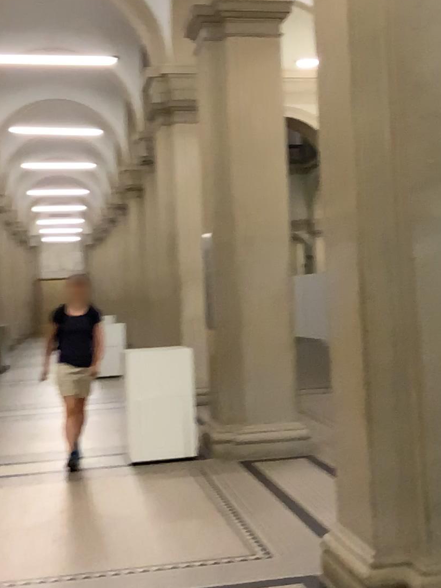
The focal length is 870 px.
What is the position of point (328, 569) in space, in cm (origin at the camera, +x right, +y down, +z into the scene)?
(54, 138, 444)

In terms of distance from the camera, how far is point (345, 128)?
4223 mm

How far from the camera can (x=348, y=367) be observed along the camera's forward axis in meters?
4.26

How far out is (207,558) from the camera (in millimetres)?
4880

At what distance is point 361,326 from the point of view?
4.16m

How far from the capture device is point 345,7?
4255mm

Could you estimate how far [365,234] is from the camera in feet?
13.5

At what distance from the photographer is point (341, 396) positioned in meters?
4.37

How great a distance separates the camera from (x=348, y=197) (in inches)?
164

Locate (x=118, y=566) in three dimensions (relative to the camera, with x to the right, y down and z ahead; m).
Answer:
(-0.56, 1.48, 4.86)

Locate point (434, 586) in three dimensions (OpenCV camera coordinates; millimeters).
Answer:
(939, 1281, 3885)

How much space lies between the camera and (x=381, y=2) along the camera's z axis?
4090 millimetres
